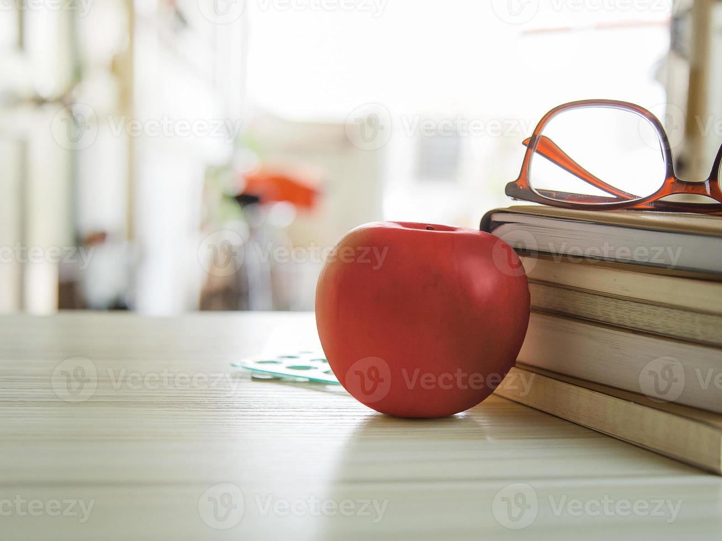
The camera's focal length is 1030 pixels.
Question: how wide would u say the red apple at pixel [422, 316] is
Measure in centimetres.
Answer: Around 7.2cm across.

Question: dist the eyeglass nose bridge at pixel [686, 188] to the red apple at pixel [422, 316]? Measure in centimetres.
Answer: I'd say 12.3cm.

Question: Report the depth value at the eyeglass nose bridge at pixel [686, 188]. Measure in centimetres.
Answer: The eyeglass nose bridge at pixel [686, 188] sits about 39.0cm away.

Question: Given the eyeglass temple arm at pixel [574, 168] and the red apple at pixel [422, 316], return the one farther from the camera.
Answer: It's the eyeglass temple arm.

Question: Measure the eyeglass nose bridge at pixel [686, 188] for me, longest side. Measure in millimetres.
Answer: Looks like 21mm.

